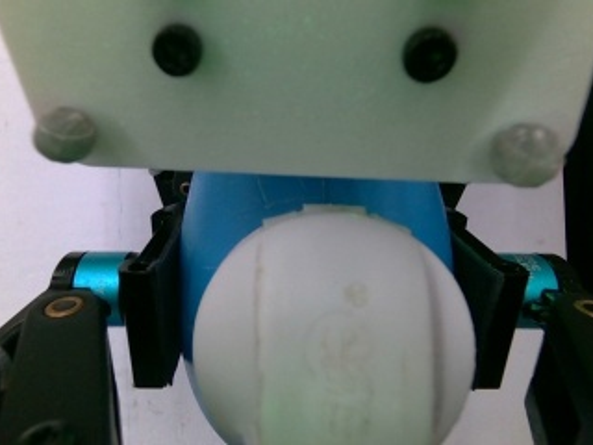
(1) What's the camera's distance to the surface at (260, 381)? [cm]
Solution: 5.7
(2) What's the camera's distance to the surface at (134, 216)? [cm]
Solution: 26.9
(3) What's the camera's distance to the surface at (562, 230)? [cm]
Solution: 27.8
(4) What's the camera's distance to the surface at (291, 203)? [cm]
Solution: 7.6
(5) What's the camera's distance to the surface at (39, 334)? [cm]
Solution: 6.2
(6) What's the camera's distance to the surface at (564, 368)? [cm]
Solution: 6.7
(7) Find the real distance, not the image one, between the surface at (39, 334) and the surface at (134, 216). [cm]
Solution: 21.9
